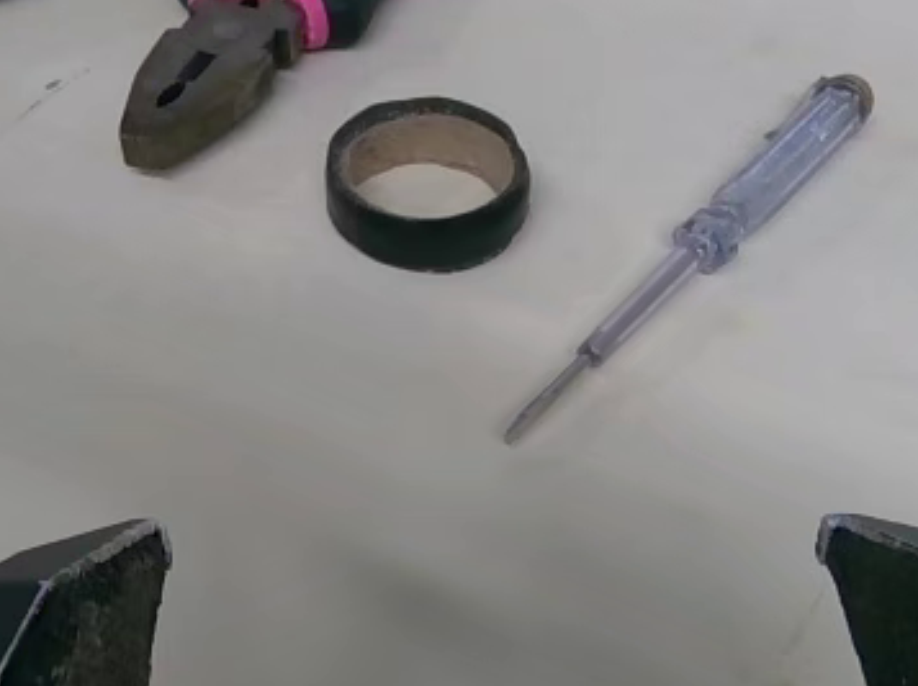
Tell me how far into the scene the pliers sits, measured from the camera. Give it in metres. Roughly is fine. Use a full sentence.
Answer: From the lens, the pliers is about 0.22 m away.
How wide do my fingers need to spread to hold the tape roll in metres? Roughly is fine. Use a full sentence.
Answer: The breadth of the tape roll is about 0.04 m.
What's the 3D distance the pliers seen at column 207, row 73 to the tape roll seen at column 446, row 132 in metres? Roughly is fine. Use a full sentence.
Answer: The distance from the pliers seen at column 207, row 73 to the tape roll seen at column 446, row 132 is 0.05 m.
